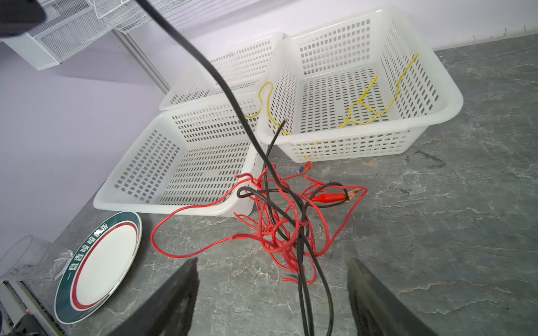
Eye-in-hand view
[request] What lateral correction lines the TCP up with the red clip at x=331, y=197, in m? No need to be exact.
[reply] 0.10 meters right
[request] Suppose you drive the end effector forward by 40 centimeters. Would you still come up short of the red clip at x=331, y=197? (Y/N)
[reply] N
